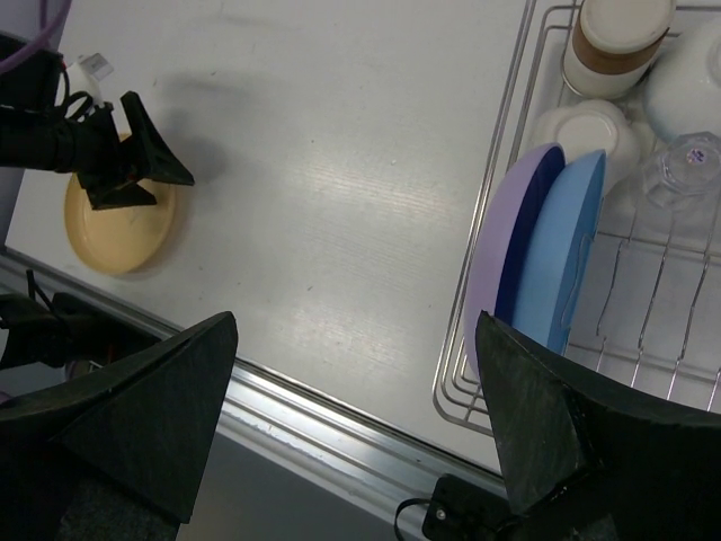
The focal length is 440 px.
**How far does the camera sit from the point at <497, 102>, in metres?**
0.472 m

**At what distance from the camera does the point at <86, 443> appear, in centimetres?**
7.2 cm

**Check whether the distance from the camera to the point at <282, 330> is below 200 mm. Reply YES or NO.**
NO

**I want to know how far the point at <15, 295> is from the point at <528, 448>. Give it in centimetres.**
64.4 cm

